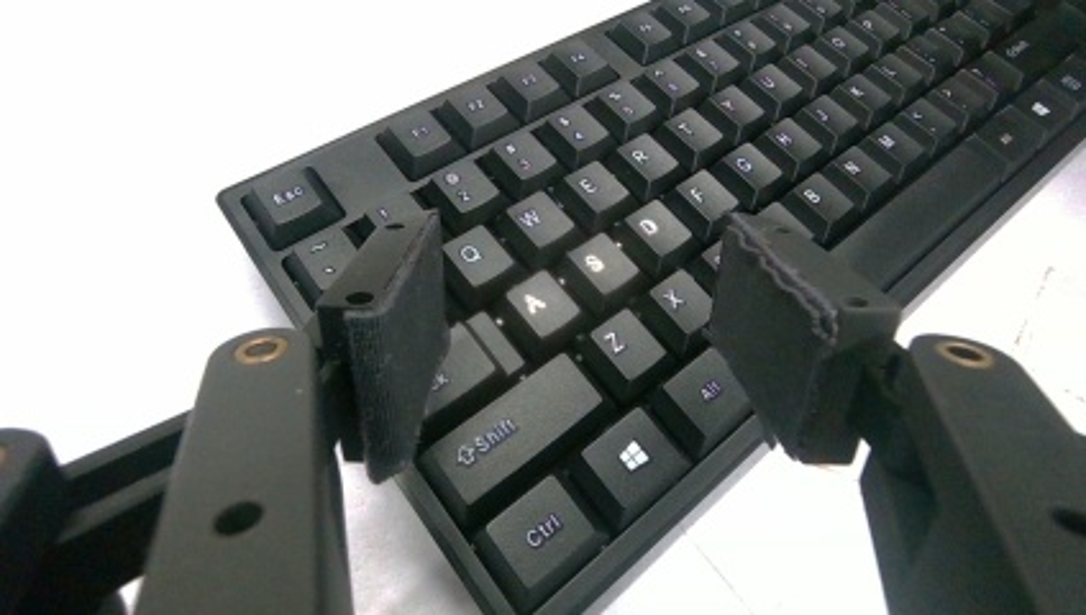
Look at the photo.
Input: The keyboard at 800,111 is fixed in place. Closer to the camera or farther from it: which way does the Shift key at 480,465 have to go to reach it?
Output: Farther.
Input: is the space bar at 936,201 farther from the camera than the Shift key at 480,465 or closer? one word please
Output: Farther.
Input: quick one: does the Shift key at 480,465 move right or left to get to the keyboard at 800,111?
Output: Right.
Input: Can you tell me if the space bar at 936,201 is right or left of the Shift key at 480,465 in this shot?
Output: Right.
